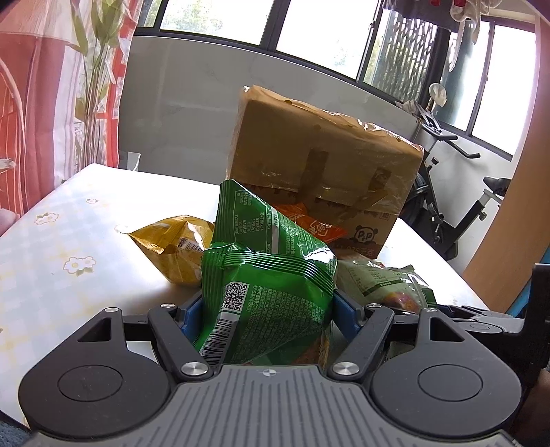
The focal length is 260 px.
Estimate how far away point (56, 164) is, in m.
0.414
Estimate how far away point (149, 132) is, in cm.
132.5
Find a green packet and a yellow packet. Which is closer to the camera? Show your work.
Green packet: pixel (266, 304), depth ≈ 10.8 cm
Yellow packet: pixel (174, 244), depth ≈ 24.1 cm
Comparison: 10.8 < 24.1
Closer: green packet
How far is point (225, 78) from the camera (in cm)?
128.1
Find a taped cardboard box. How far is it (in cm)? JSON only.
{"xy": [352, 171], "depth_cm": 35.4}
